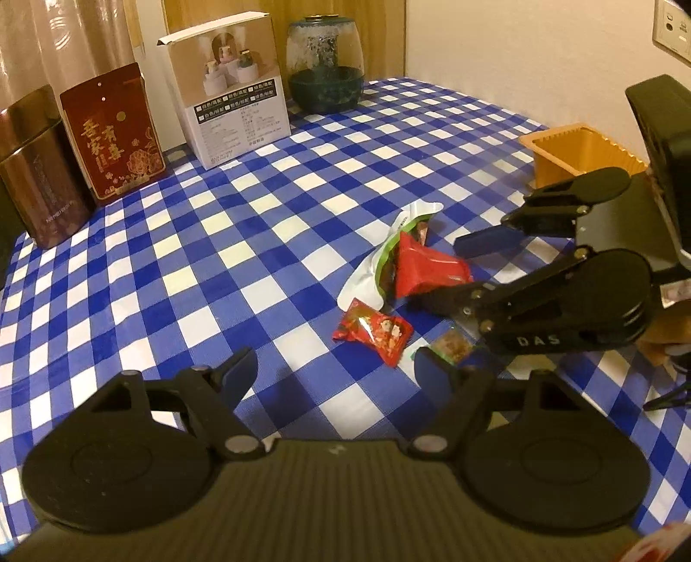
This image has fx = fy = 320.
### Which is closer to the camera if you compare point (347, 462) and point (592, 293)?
Point (347, 462)

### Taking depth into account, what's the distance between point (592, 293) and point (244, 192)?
32.4 cm

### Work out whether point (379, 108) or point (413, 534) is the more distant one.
Point (379, 108)

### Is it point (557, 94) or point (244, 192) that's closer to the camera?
Point (244, 192)

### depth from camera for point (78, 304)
22.9 cm

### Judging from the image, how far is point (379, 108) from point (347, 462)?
53.7 cm

